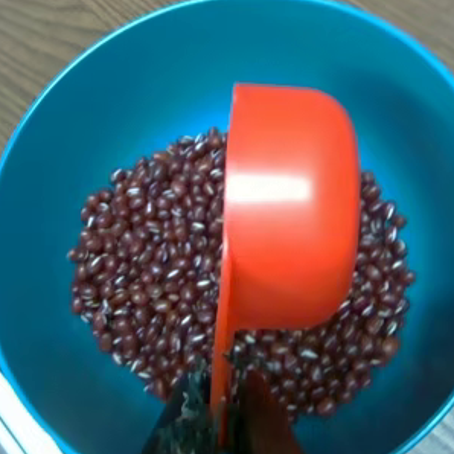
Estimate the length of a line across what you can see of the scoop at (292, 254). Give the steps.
Physical size ≈ 2.8 cm
Opposite edges: (223, 250), (353, 259)
Size in pixels = √((353 - 223)² + (259 - 250)²) = 130 px
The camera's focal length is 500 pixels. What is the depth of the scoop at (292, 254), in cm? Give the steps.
Depth = focal length × physical size / size in pixels = 500 × 2.8 / 130 = 10.8 cm
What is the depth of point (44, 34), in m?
0.326
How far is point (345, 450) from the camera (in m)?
0.145
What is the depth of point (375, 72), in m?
0.179
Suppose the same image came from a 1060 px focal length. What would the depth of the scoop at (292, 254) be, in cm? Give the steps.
Depth = focal length × physical size / size in pixels = 1060 × 2.8 / 130 = 22.8 cm
